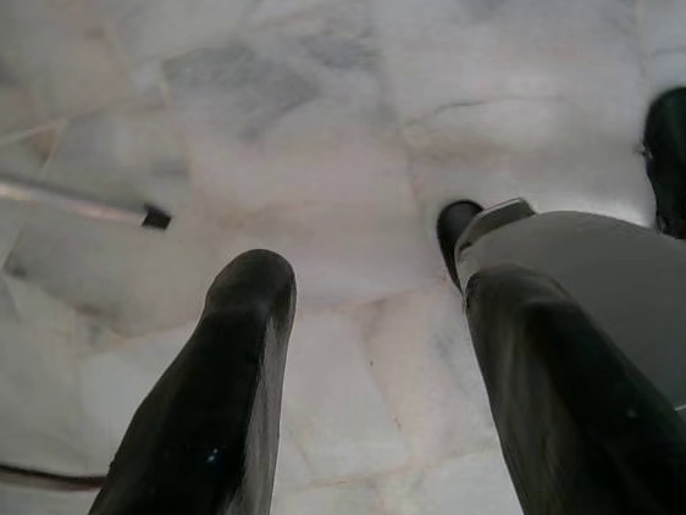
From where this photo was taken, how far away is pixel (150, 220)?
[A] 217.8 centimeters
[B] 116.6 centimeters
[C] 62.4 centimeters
C
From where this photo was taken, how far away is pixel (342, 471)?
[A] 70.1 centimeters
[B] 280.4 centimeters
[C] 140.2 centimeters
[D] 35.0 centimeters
A
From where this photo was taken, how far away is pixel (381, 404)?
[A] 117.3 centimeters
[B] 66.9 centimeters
B
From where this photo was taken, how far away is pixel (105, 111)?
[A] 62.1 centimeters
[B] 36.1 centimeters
A
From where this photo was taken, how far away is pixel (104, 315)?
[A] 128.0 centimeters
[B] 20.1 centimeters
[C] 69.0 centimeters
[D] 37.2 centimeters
C
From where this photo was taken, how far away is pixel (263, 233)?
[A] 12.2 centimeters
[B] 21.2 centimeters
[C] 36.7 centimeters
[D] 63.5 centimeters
D
